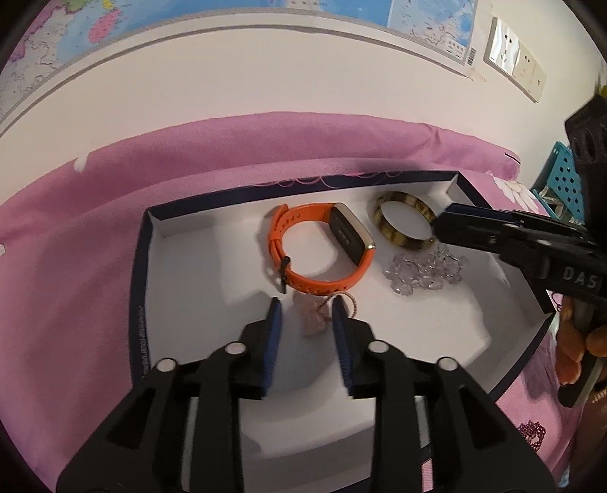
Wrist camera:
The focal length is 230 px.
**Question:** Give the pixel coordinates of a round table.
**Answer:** not in the image

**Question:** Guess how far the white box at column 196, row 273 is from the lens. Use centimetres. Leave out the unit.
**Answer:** 13.6

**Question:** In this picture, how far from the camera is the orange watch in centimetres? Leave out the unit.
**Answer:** 16.0

